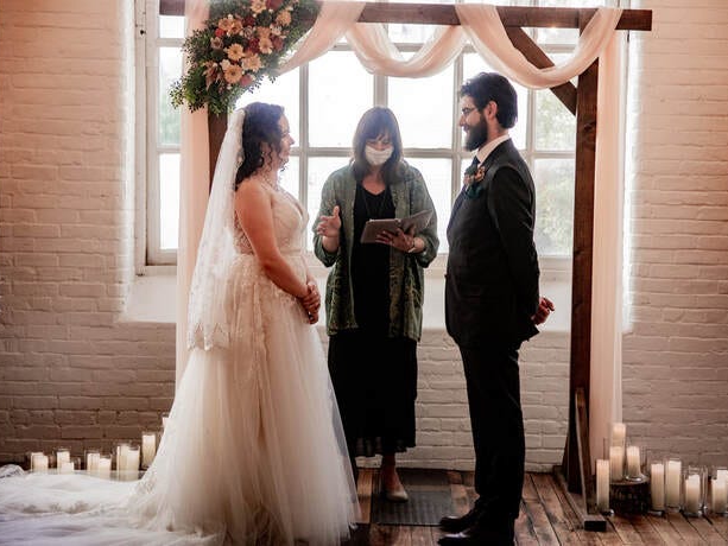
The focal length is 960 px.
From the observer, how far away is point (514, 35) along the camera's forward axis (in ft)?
13.5

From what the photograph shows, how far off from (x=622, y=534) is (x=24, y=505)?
2407 mm

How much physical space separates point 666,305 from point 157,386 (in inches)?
103

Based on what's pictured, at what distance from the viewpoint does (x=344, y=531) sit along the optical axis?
365cm

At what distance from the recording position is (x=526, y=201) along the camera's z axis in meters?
3.42

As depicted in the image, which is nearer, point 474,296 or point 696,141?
point 474,296

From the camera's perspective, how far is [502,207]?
3.39 metres

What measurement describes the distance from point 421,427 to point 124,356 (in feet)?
5.12

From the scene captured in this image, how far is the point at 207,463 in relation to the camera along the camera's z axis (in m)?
3.54

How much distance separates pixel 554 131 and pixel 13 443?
10.7ft

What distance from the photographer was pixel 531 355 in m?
4.88

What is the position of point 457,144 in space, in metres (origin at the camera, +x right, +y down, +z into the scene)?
(0.50, -0.69, 5.11)

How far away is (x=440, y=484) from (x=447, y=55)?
2.02 meters

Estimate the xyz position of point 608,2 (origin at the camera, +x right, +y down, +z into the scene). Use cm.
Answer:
(128, -141, 499)

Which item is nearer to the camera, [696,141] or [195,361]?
[195,361]

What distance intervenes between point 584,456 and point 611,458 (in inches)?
5.6

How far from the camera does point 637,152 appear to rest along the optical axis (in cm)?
473

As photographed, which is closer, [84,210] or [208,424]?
[208,424]

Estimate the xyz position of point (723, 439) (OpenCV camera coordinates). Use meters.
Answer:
(1.82, 0.85, 4.82)

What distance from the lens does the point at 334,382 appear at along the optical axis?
13.8 ft

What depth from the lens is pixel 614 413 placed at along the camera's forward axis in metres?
4.32
